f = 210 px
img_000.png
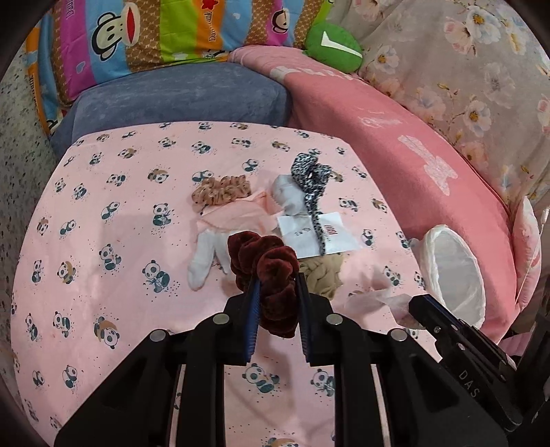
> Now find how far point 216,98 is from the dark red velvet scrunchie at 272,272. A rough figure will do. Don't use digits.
Fifty-seven centimetres
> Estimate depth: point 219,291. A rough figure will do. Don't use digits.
Twenty-one centimetres
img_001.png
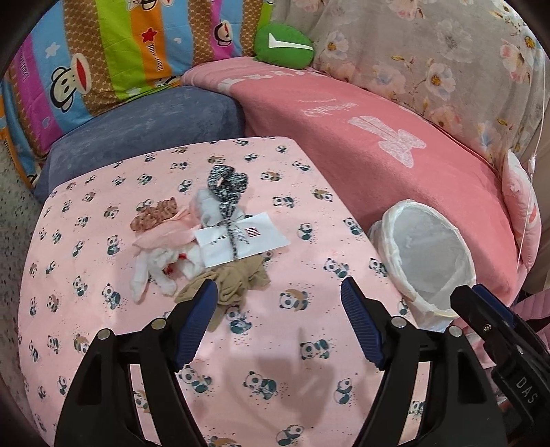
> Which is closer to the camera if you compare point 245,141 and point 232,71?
Point 245,141
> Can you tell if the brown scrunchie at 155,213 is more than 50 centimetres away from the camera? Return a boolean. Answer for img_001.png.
False
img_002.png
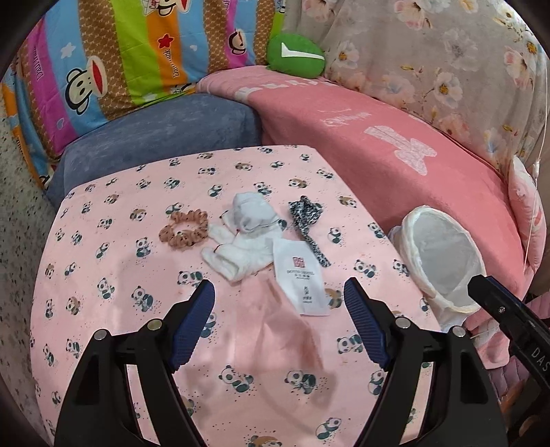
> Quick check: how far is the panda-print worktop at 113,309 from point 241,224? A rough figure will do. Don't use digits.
Twenty-two centimetres
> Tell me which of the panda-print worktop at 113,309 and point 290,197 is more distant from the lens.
Point 290,197
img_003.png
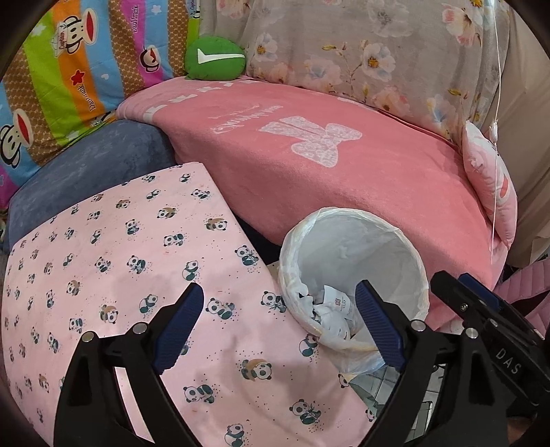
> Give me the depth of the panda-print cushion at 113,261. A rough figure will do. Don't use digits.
Twenty-six centimetres
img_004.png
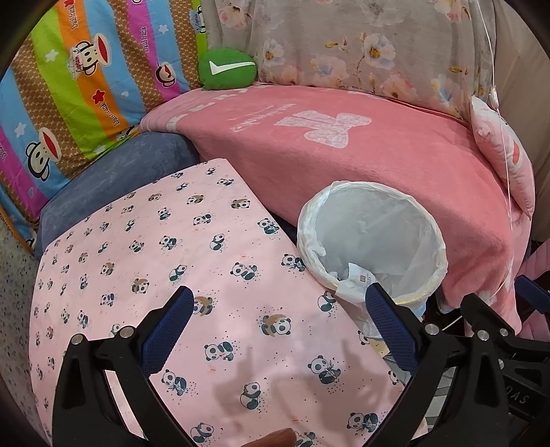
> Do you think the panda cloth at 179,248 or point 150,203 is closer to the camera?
The panda cloth at 179,248
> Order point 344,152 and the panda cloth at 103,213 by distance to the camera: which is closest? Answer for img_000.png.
The panda cloth at 103,213
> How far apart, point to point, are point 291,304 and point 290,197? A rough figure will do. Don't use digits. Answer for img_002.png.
Nineteen centimetres
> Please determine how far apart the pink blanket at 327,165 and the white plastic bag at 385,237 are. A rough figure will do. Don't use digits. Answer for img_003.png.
Eighteen centimetres
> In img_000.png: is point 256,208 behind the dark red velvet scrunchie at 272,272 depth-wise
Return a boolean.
True
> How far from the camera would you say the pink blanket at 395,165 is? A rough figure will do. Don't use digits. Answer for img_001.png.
Forty-one centimetres
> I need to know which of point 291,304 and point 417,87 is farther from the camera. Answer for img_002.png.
Point 417,87
